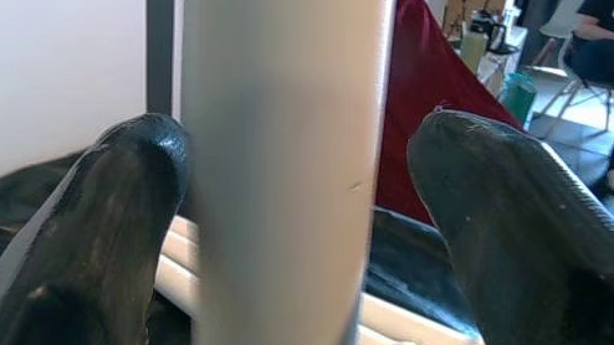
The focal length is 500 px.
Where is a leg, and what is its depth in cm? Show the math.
Location: (280, 128)
Endpoints: (181, 113), (378, 114)
Apparent size = √((378 - 181)² + (114 - 113)²) = 197 px
Physical size ≈ 3.7 cm
Distance from the camera = focal length · physical size / apparent size = 500 · 3.7 / 197 = 9.4 cm
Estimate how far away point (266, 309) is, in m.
0.093
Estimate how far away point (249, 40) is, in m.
0.085
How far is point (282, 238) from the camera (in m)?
0.092
